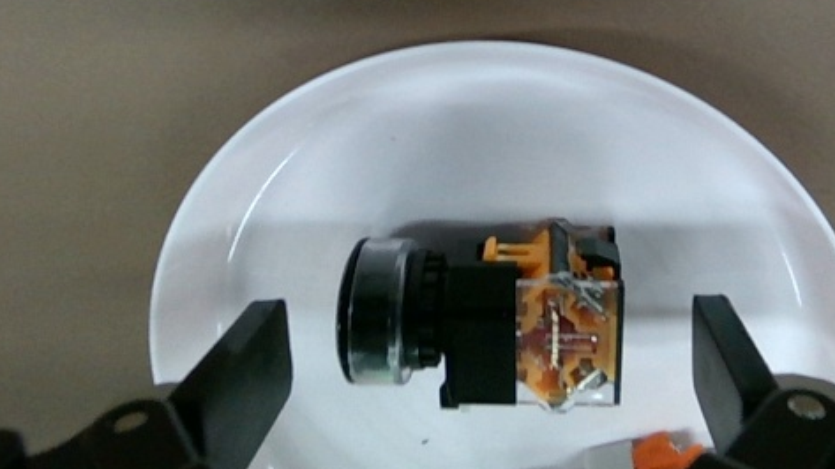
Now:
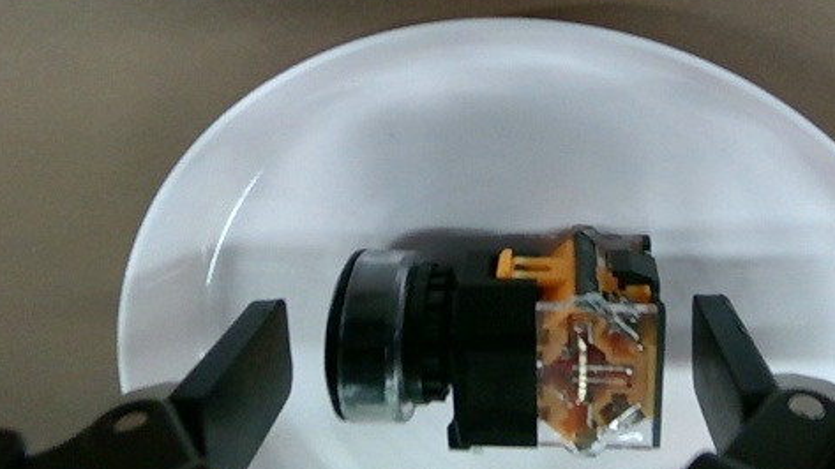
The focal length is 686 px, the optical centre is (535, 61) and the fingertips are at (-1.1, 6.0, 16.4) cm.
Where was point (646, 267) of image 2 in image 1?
[610, 252]
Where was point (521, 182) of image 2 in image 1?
[504, 179]
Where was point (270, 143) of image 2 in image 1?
[287, 146]
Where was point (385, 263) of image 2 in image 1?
[387, 249]
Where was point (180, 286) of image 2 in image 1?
[205, 268]
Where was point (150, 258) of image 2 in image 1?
[180, 245]
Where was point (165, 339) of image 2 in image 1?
[191, 309]
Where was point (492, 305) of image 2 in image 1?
[479, 283]
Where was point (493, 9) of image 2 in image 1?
[482, 32]
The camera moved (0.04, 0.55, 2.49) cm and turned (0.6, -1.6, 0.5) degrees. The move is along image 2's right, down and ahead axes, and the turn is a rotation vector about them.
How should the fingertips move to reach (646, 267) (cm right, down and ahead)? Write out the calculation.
In image 1: (610, 252)
Lens distortion: small
Corrected for the turn = (610, 252) rotated by (-0.6, 1.6, -0.5) degrees = (631, 260)
Disparity in x = 631 − 646 = -15 px
Pixels from centre = 631 − 535 = 96 px
Depth = (focal length × move right − pixels from centre × move ahead) ÷ disparity = (686 × 0.04 − 96 × 2.49) ÷ (-15) = (27.44 − 239.04) ÷ (-15) = -211.6 ÷ (-15) = 14.1 cm
Right of the camera = (x − centre x) × depth ÷ focal length = (646 − 535) × 14.1 ÷ 686 = 2.3 cm
Down from the camera = (y − centre y) × depth ÷ focal length = (267 − 61) × 14.1 ÷ 686 = 4.2 cm
From the fingertips = (right, down, depth) − fingertips = (2.3, 4.2, 14.1) − (-1.1, 6.0, 16.4) = (3.4, -1.8, -2.3) cm
Between the fingers? no
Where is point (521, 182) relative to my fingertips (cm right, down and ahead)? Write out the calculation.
In image 1: (504, 179)
Lens distortion: small
Corrected for the turn = (504, 179) rotated by (-0.6, 1.6, -0.5) degrees = (524, 186)
Disparity in y = 186 − 182 = 4 px, too small to triangulate
Depth ≈ 15.3 cm
Right of the camera = (x − centre x) × depth ÷ focal length = (521 − 535) × 15.3 ÷ 686 = -0.3 cm
Down from the camera = (y − centre y) × depth ÷ focal length = (182 − 61) × 15.3 ÷ 686 = 2.7 cm
From the fingertips = (right, down, depth) − fingertips = (-0.3, 2.7, 15.3) − (-1.1, 6.0, 16.4) = (0.8, -3.3, -1.1) cm
Between the fingers? no
